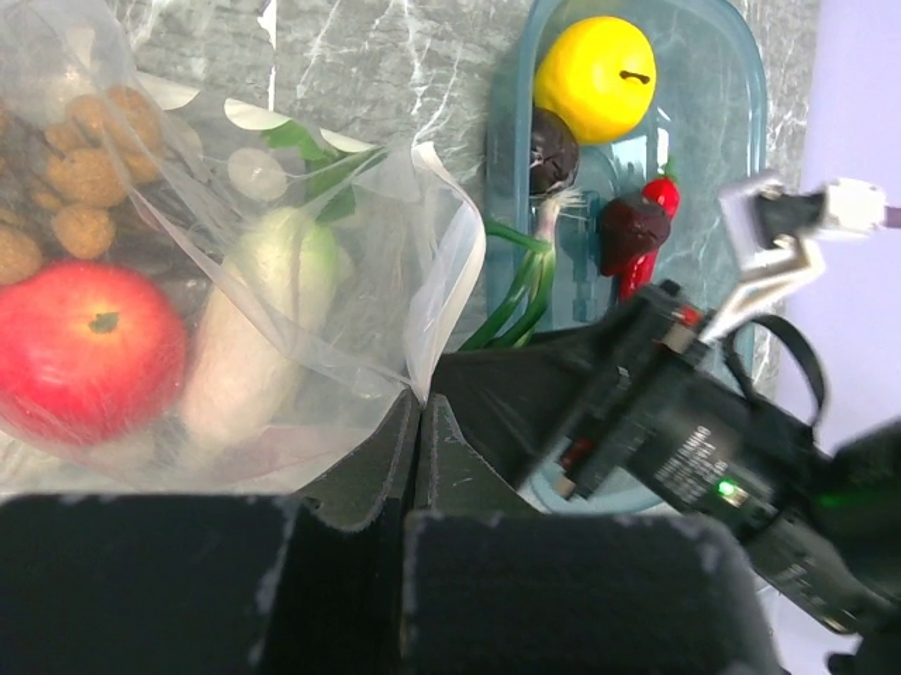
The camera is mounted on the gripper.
Width across the yellow fruit at x=596, y=78, please. In centimetres, please. Round it.
=> 8 cm
Which of these two is further from the camera: the red apple, the yellow fruit at x=596, y=78?
=> The yellow fruit
